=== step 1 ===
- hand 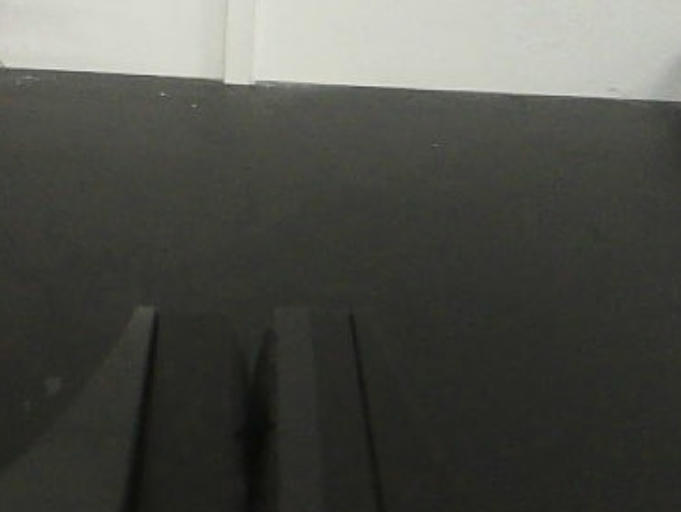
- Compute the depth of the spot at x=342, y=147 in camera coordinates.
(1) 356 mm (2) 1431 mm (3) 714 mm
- 3
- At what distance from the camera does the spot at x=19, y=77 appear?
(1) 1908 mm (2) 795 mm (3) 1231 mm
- 2
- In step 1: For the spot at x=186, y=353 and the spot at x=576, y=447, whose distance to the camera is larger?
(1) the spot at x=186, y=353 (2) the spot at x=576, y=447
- 2
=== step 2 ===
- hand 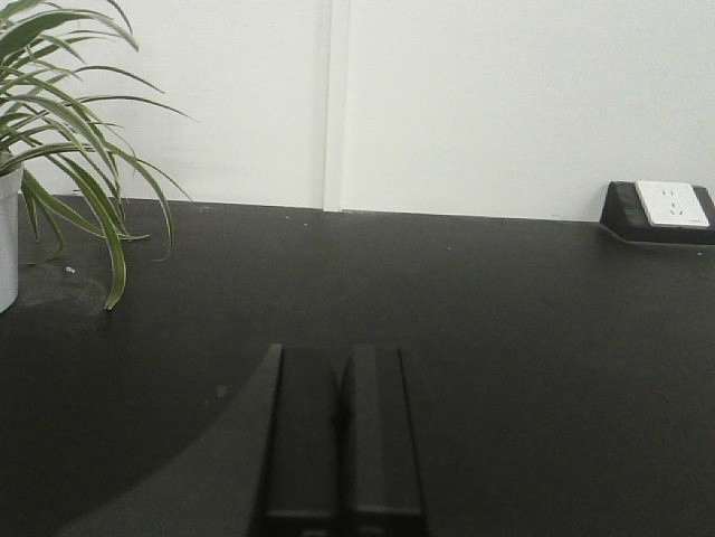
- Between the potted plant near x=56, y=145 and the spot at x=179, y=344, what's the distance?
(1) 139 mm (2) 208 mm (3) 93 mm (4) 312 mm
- 2
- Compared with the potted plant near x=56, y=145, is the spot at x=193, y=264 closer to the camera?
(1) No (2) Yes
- 1
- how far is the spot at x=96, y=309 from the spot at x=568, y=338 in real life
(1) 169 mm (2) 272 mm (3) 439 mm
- 3
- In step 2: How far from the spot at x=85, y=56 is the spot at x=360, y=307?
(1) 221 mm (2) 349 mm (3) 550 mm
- 3
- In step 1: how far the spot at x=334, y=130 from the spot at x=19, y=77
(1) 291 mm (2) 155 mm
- 1
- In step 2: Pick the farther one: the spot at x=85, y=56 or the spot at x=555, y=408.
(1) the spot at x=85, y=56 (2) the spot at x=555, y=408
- 1
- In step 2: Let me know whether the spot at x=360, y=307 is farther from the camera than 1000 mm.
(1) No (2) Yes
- 1
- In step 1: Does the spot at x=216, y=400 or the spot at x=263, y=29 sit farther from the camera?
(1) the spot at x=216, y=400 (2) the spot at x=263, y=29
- 2
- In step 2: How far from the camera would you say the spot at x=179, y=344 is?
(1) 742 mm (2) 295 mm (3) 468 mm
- 3
